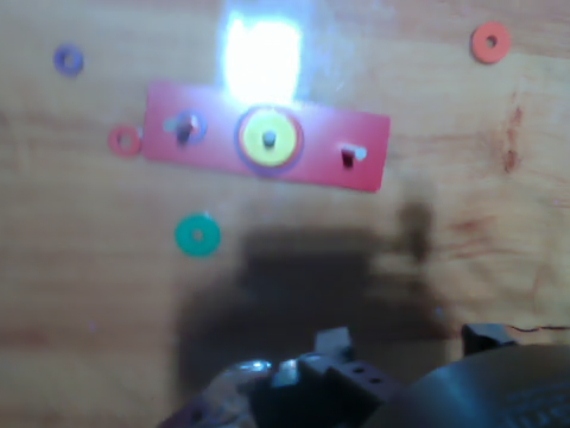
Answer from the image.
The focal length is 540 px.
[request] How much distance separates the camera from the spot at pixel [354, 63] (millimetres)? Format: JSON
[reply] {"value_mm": 405}
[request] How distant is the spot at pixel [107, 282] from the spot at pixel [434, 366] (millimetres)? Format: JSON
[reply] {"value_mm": 270}
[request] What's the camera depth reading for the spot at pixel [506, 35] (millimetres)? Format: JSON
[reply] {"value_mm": 402}
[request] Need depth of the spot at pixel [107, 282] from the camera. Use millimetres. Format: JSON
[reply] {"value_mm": 422}
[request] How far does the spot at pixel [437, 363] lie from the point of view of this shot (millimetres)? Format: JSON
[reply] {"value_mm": 439}
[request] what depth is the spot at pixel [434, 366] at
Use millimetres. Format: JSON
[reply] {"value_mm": 440}
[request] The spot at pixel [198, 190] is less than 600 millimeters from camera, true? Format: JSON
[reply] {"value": true}
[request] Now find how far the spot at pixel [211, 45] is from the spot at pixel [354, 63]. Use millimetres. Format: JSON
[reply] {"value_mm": 107}
